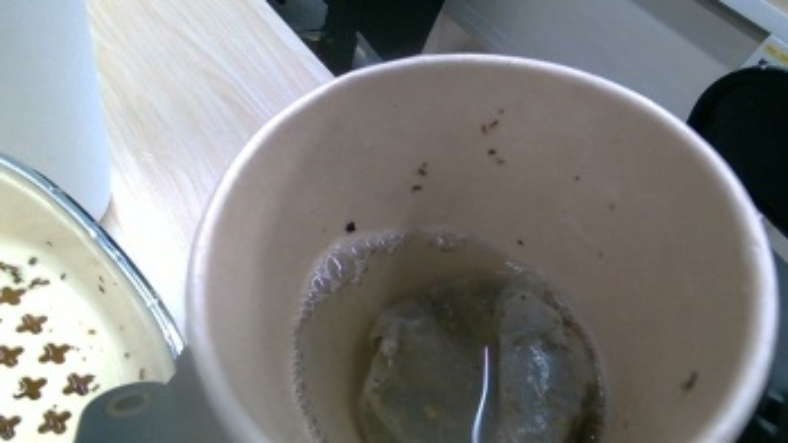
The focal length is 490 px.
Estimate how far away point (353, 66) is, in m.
1.676
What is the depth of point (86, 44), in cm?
21.9
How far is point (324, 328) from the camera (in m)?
0.119
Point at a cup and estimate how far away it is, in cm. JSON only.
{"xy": [504, 152], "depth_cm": 11.3}
